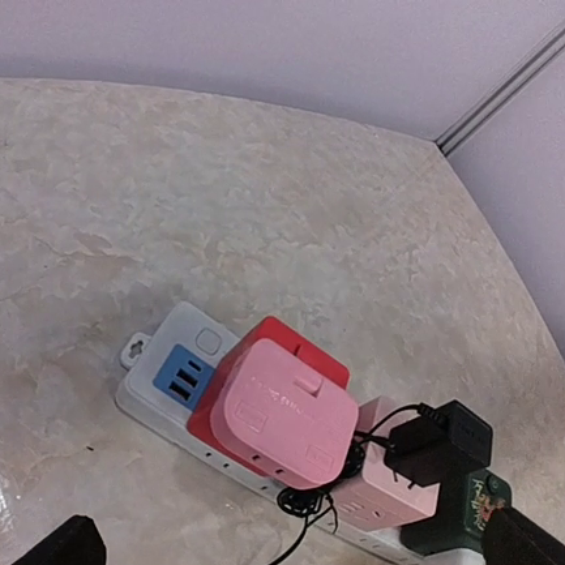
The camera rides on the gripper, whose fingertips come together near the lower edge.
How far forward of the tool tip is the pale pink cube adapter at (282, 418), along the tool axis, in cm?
9.9 centimeters
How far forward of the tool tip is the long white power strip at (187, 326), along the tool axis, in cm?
19.3 centimeters
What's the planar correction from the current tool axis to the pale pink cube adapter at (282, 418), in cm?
left 0.2 centimeters / down 4.3 centimeters
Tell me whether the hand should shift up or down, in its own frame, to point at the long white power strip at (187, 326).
down
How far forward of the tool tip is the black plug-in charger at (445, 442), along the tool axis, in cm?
9.8 centimeters
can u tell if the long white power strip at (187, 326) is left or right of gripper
left
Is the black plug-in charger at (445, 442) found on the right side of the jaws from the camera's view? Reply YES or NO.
YES
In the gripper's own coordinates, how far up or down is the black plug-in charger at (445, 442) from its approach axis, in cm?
down 6.2 centimeters
